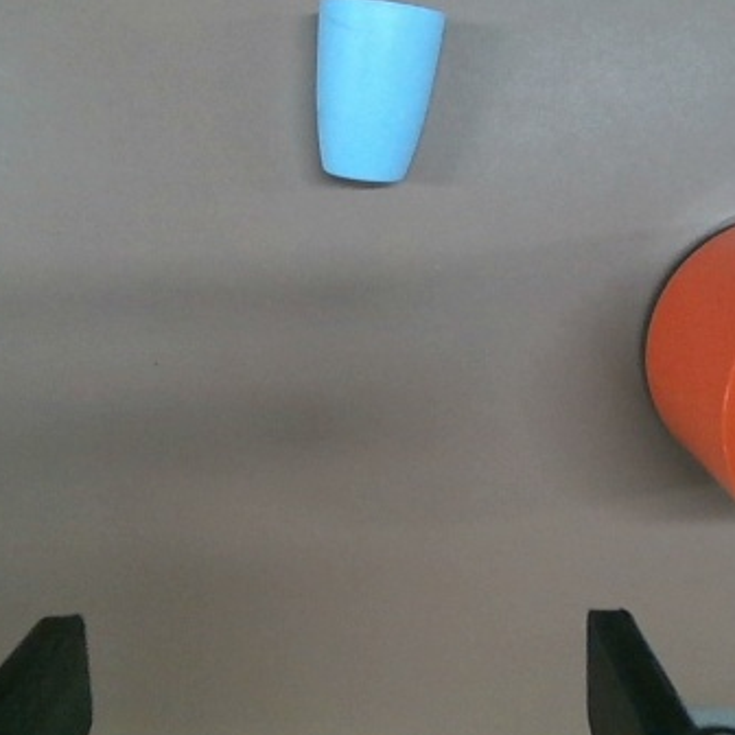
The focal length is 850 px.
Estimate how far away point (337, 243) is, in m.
0.590
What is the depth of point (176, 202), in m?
0.591
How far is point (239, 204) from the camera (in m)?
0.589
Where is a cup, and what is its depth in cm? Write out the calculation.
Pixel: (377, 44)
Edges: (362, 181), (384, 1)
Apparent size = sqrt((384 - 362)**2 + (181 - 1)**2) = 181 px
True size ~ 10.8 cm
Depth = focal length * true size / apparent size = 850 * 10.8 / 181 = 50.7 cm
